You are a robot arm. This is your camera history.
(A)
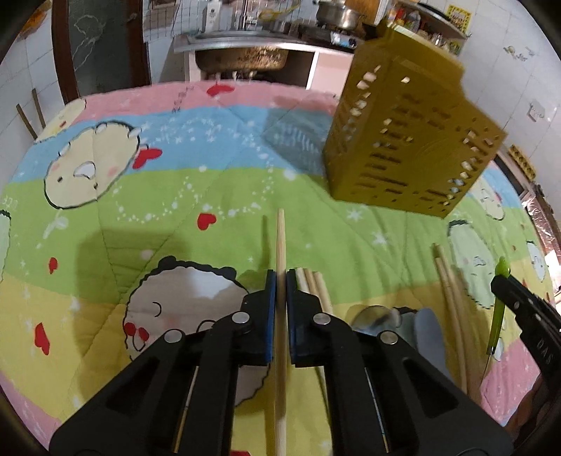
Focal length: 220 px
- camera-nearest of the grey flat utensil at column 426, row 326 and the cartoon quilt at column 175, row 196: the grey flat utensil
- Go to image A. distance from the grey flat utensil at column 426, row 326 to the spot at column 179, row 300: 17.1 cm
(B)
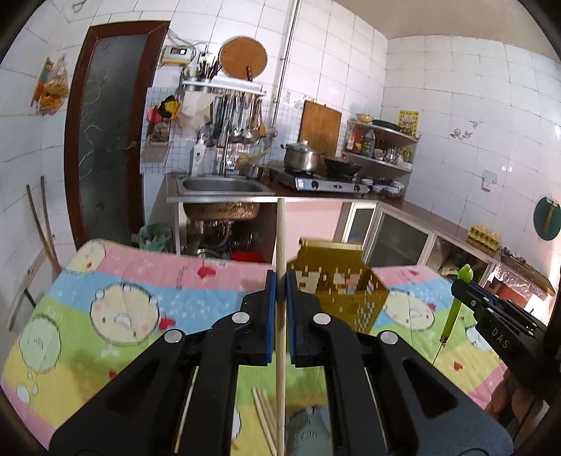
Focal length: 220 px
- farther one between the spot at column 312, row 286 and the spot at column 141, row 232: the spot at column 141, row 232
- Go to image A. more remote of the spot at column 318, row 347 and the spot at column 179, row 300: the spot at column 179, row 300
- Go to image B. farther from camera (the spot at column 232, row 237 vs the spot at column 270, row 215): the spot at column 232, row 237
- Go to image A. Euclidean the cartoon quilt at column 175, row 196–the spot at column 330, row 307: 14.0 cm
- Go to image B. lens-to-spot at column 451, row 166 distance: 147.8 cm
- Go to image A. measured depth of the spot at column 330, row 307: 13.1 cm
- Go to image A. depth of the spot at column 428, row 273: 15.5 cm
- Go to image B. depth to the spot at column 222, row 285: 41.1 cm
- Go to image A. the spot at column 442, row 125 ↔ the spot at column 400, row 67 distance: 5.8 cm
